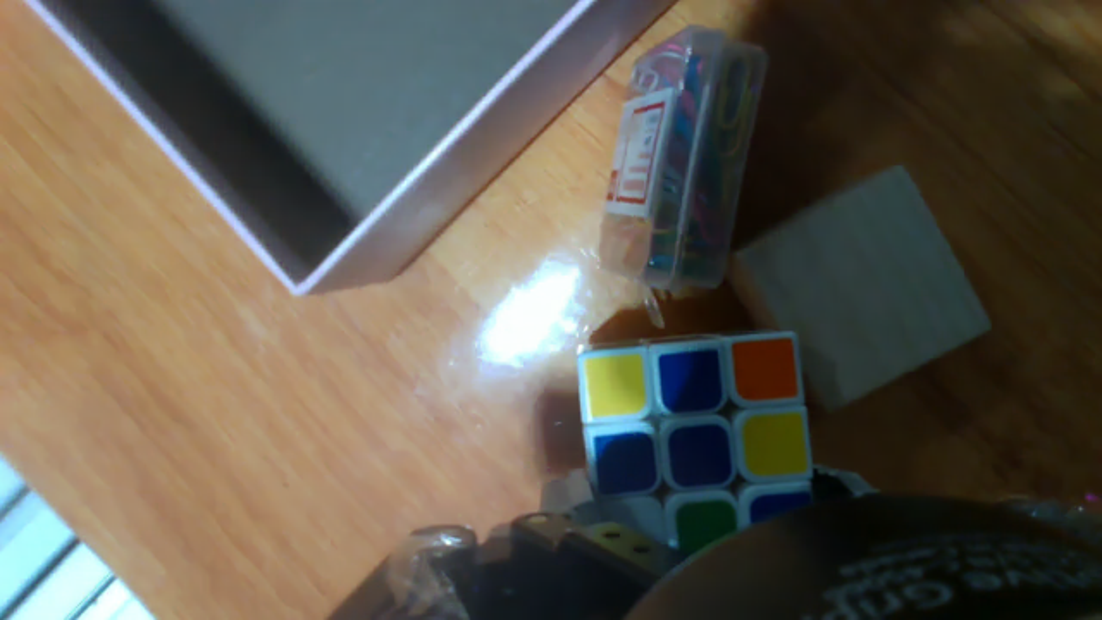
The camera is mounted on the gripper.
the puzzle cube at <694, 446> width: 0.015 m
